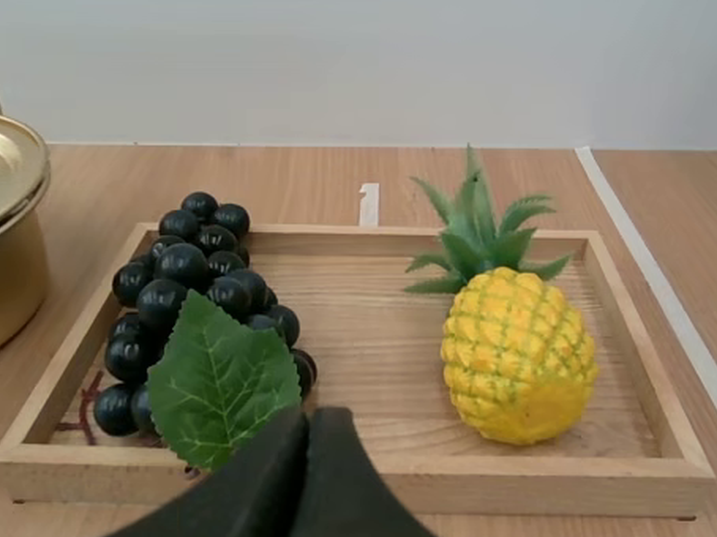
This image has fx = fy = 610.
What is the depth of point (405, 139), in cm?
47.8
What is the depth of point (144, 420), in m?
0.221
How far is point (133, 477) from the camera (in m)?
0.222
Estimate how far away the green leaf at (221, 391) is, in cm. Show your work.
Actual span ~ 5.1 cm
Endpoints: (184, 462), (255, 329)
Span in pixels = sqrt((255 - 184)**2 + (462 - 329)**2) = 151 px
Distance from the camera = focal length * actual span / span in pixels = 610 * 5.1 / 151 = 20.6 cm
